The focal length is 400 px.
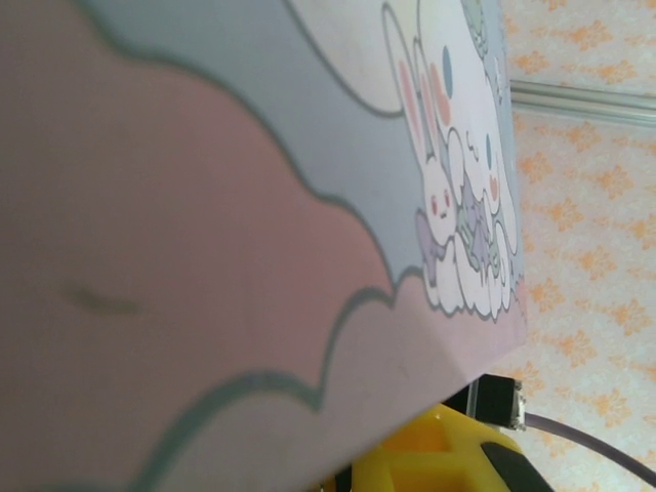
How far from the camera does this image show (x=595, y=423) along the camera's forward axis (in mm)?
608

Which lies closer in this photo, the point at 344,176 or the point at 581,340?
the point at 344,176

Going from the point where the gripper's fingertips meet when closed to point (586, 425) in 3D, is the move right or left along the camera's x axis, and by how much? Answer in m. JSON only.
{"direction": "right", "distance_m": 0.402}

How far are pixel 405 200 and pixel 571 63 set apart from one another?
741 mm

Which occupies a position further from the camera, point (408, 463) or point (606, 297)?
point (606, 297)

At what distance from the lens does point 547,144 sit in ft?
2.312

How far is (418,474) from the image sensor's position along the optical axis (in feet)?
0.190

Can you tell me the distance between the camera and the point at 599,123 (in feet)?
2.259

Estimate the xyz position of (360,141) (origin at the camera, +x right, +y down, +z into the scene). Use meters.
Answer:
(0.005, -0.015, 0.059)

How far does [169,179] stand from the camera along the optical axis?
0.037 metres

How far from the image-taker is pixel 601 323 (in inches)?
24.90

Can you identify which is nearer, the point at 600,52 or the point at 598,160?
the point at 600,52

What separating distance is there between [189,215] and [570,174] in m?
0.790

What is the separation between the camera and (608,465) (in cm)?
59.1

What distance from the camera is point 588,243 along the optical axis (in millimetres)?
659

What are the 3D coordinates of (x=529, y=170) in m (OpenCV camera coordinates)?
(0.363, -0.134, 0.705)

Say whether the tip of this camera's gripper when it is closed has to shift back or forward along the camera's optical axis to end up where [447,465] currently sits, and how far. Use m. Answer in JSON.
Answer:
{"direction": "back", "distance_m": 0.036}

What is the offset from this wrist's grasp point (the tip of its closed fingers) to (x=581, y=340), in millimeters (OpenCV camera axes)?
(410, 114, 541)

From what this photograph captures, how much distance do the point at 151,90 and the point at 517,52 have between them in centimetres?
76.0

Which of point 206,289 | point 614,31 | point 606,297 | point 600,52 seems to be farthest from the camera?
point 606,297

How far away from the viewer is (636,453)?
0.590 metres

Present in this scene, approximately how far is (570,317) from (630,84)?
0.386m

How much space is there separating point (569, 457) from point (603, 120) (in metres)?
0.553

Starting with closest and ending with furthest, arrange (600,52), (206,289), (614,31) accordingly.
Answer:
1. (206,289)
2. (614,31)
3. (600,52)

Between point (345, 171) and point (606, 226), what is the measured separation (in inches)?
29.91

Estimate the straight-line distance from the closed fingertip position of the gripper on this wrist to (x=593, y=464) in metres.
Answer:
0.706

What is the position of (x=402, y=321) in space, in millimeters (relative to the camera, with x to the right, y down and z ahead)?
(13, 12, 66)
